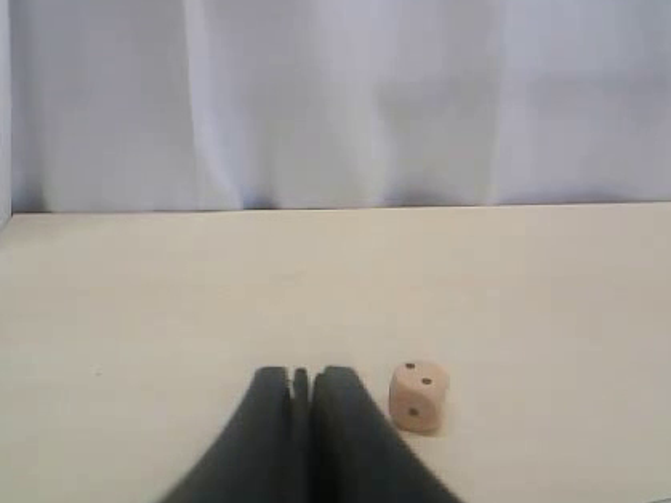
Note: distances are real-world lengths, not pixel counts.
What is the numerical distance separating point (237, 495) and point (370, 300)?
484mm

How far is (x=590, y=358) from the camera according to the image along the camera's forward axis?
19.66 inches

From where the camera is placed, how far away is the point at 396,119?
661mm

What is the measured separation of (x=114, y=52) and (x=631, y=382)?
1.465 feet

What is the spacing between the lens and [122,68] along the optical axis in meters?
0.627

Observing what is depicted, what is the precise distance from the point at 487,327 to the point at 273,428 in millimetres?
450

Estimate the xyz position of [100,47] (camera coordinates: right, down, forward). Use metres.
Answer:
(-0.185, -0.161, 0.619)

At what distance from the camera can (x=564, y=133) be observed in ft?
2.213

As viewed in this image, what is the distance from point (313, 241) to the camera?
2.107ft

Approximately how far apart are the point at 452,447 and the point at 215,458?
35.9cm

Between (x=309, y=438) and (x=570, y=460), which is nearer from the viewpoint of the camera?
(x=309, y=438)

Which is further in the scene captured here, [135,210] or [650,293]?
[135,210]

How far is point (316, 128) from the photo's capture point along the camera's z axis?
0.660 meters

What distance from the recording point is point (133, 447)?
0.427m

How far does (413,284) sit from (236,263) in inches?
5.47

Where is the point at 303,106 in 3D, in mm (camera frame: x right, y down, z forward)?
(-27, -120, 650)

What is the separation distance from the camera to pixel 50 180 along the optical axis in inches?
26.58

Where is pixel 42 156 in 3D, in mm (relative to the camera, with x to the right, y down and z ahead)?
(-248, -81, 664)

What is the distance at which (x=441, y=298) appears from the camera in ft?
1.842

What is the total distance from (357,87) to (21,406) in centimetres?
35.5

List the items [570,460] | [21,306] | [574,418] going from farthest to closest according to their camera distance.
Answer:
1. [21,306]
2. [574,418]
3. [570,460]

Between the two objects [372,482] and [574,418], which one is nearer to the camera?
[372,482]

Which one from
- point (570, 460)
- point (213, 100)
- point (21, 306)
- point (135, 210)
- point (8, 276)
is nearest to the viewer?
point (570, 460)
